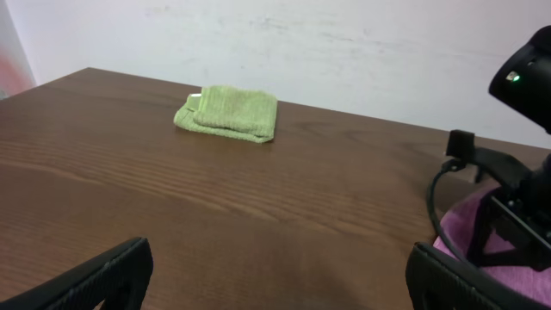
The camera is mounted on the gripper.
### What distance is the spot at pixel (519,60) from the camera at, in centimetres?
22.3 centimetres

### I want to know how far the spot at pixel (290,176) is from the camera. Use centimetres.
40.0 centimetres

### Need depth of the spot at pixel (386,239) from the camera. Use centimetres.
32.2 centimetres

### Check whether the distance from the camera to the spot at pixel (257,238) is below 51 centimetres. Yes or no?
yes

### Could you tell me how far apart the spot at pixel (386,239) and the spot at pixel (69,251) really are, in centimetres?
33.0 centimetres

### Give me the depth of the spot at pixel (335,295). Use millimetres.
258 millimetres

